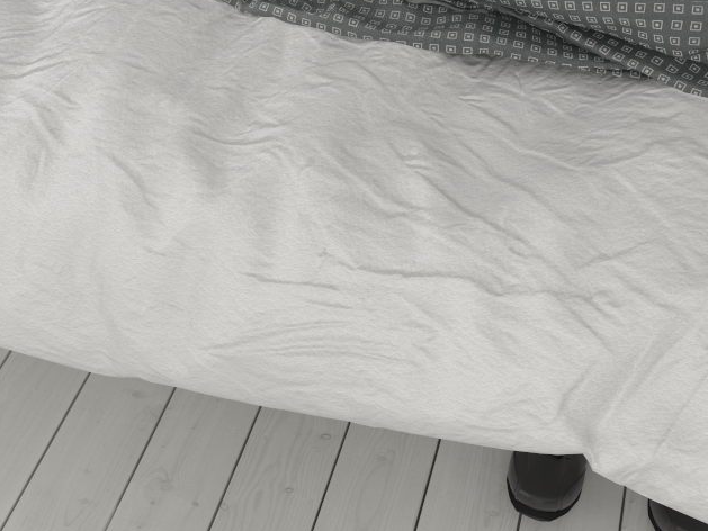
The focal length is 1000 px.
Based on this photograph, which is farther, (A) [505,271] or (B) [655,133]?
(B) [655,133]

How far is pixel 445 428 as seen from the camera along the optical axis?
113 centimetres

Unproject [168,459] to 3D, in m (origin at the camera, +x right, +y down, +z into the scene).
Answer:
(-0.28, 0.29, 1.54)

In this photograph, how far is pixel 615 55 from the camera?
1.27 meters

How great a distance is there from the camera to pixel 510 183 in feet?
3.85

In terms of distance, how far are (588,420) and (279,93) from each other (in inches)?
22.1

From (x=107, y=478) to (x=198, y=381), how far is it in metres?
0.38

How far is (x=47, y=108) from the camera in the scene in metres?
1.28

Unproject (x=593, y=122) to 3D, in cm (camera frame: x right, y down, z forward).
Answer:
(30, -18, 124)

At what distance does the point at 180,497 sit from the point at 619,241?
2.52ft

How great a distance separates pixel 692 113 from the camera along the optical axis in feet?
3.96

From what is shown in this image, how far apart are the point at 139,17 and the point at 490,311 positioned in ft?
2.10

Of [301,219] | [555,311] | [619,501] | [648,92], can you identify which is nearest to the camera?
[555,311]

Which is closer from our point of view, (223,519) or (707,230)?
(707,230)

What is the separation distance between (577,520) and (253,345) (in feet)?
1.92

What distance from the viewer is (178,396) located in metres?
1.61

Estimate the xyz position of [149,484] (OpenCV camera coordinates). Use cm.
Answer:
(-30, 33, 151)

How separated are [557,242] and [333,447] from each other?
1.91 ft

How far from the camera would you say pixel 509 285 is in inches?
43.7

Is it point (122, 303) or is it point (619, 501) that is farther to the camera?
point (619, 501)

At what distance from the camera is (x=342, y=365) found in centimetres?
115

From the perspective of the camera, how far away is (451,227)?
1136 mm

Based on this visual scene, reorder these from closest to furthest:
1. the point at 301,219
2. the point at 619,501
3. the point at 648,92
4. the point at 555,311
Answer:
the point at 555,311 < the point at 301,219 < the point at 648,92 < the point at 619,501
